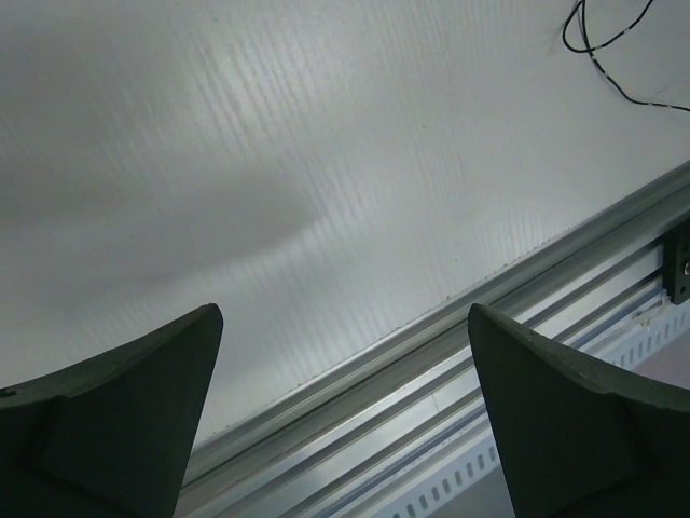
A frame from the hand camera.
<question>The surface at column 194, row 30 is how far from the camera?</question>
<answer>about 15.9 cm</answer>
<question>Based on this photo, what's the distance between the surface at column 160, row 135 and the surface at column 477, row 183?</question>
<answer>about 16.3 cm</answer>
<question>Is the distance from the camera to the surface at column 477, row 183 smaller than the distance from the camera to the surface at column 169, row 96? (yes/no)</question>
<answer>no</answer>
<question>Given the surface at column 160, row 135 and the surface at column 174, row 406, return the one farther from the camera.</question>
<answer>the surface at column 160, row 135</answer>
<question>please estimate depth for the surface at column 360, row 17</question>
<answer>about 18.2 cm</answer>
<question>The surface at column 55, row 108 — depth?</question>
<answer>about 15.0 cm</answer>
